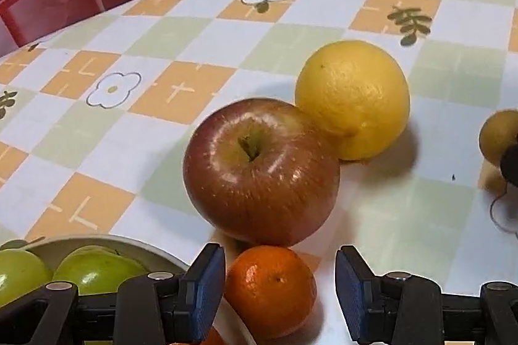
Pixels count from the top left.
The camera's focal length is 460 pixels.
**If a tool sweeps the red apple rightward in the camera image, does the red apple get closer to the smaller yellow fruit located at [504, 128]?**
Yes.

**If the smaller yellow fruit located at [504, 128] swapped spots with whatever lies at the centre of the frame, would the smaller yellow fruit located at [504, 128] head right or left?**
Left.

